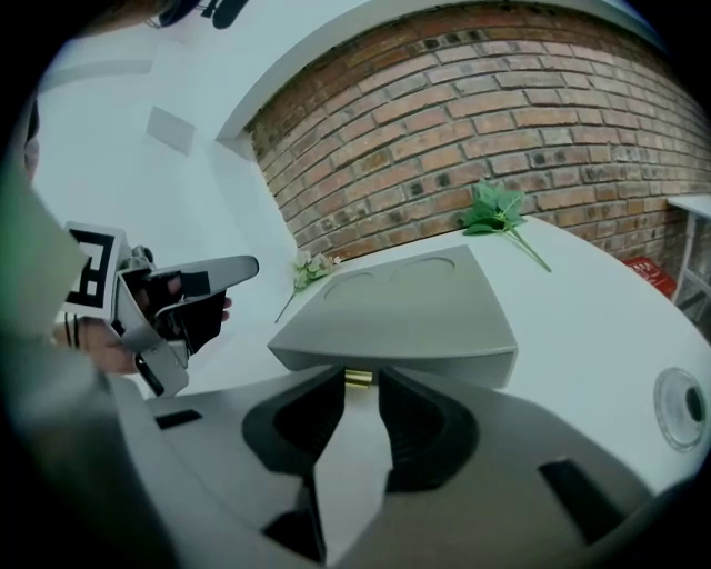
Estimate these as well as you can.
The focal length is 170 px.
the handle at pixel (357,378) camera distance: 121 millimeters
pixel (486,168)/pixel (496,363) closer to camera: Pixel (496,363)
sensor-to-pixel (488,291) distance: 116 millimeters
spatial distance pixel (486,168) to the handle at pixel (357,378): 538 millimeters
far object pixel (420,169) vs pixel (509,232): Pixel (420,169)
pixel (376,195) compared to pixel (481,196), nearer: Pixel (481,196)
